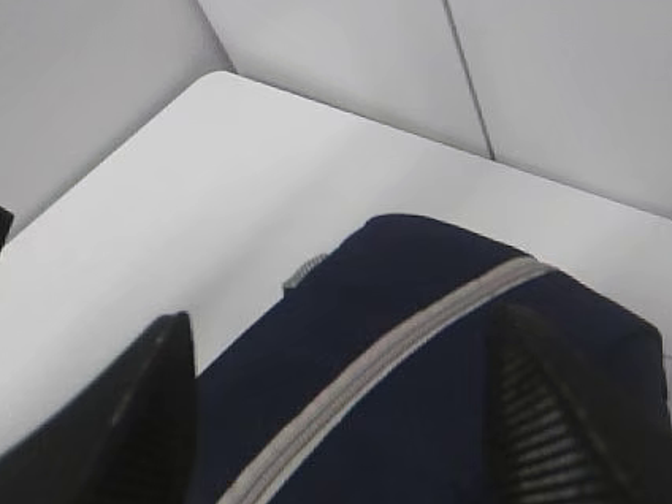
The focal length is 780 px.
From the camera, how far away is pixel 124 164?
83.5cm

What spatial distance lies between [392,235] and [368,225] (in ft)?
0.043

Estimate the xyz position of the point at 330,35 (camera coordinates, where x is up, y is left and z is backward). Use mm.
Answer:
(193, 5, -682)

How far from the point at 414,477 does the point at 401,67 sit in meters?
0.446

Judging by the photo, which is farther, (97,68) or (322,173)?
(97,68)

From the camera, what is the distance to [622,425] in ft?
0.280

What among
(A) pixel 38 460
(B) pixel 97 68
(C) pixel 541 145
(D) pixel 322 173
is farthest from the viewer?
(B) pixel 97 68

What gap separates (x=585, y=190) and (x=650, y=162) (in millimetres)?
75

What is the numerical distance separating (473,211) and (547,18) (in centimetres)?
17.1

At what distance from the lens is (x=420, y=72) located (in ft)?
2.008

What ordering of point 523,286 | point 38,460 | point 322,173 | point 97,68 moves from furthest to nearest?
point 97,68 > point 322,173 > point 523,286 > point 38,460

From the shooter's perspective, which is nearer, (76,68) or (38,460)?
(38,460)

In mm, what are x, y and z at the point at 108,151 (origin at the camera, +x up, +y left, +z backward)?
(112, 253, -865)

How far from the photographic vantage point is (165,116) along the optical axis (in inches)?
34.10

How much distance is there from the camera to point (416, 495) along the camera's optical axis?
239 mm

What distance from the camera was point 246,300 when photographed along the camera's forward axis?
0.625m

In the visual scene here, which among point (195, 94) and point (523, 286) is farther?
point (195, 94)

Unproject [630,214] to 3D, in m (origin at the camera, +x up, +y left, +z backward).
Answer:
(0.026, -0.201, -0.530)

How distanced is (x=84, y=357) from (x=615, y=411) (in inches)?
24.43

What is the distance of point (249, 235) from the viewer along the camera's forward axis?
0.675m

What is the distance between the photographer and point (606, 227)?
532 millimetres

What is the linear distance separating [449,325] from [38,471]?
0.212m

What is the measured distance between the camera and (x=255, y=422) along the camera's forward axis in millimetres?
271
